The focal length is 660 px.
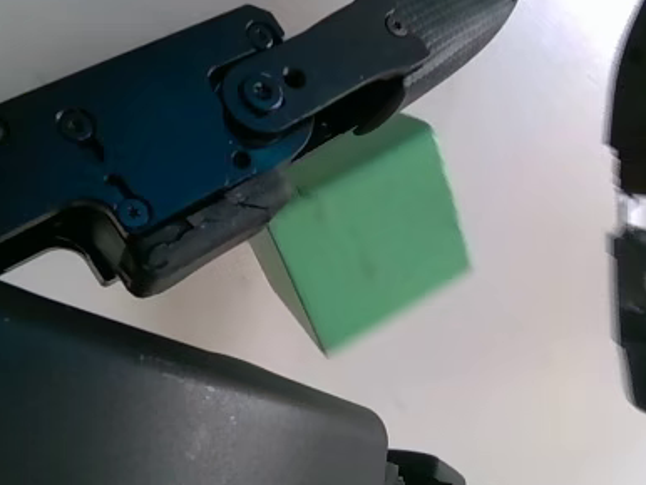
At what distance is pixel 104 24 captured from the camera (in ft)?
0.843

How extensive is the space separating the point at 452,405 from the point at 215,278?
173mm

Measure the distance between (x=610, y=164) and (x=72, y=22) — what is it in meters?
0.295

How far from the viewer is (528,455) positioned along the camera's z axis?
0.432 metres

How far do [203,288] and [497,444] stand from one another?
227mm

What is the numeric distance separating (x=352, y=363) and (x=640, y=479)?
0.901ft

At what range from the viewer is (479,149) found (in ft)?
1.125

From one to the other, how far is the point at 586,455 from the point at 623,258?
0.885 ft

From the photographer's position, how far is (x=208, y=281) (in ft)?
1.029

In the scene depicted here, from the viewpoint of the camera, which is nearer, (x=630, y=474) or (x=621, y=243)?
(x=621, y=243)

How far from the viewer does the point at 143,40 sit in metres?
0.264

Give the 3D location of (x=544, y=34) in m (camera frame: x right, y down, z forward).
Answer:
(0.113, -0.106, 0.335)

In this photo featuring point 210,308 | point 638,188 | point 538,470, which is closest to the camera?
point 638,188

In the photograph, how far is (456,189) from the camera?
346 millimetres

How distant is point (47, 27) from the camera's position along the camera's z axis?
0.821 ft

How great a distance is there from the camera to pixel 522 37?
33.1 cm

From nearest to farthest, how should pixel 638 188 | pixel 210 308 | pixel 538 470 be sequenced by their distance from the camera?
pixel 638 188 → pixel 210 308 → pixel 538 470

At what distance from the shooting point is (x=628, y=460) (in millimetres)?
469

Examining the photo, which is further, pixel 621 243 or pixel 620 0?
pixel 620 0

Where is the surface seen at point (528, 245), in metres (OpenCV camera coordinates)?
(0.118, 0.001, 0.377)

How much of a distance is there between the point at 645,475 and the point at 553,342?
16.5cm

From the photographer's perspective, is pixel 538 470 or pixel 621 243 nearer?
pixel 621 243

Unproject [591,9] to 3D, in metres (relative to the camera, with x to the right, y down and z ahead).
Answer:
(0.140, -0.122, 0.342)
